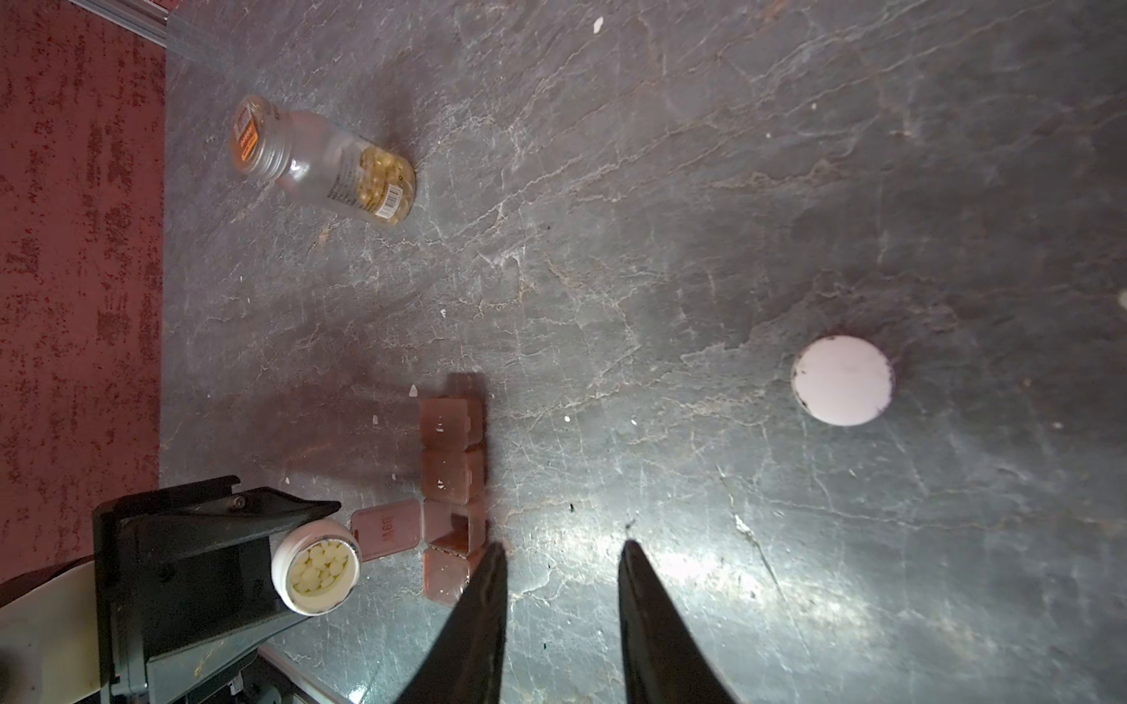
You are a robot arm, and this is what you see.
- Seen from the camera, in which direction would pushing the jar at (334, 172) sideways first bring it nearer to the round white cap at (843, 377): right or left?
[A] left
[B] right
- [B] right
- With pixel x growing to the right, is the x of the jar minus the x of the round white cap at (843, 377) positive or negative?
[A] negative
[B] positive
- [A] negative
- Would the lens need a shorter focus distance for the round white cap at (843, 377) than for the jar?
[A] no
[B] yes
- [B] yes
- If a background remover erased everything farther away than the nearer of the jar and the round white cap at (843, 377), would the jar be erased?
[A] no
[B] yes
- [B] yes
